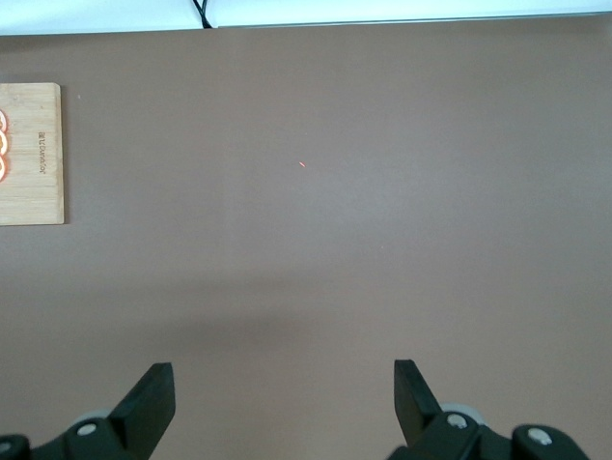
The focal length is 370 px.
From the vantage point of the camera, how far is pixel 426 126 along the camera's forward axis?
2.089ft

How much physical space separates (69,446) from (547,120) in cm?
75.9

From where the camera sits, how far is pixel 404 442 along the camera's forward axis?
63.3 cm

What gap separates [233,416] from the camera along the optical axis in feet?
2.092

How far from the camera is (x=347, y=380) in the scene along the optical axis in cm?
63.6

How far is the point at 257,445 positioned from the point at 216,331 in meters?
0.207

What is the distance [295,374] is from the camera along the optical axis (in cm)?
63.7

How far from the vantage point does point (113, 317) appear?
2.105 feet

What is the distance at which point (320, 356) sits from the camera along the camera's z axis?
0.637 metres

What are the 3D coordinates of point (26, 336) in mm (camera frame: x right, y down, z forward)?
(-483, 184, 643)

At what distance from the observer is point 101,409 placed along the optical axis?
64.0cm

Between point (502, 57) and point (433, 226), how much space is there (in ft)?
1.032

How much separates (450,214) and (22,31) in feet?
2.614

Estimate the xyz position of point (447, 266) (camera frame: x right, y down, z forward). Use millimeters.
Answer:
(242, 62, 635)

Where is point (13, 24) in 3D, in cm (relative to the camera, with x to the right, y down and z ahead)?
(-49.0, -34.5, 63.1)

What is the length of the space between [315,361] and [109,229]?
420 mm

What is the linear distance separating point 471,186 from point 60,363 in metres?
0.771

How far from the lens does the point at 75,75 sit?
0.645m
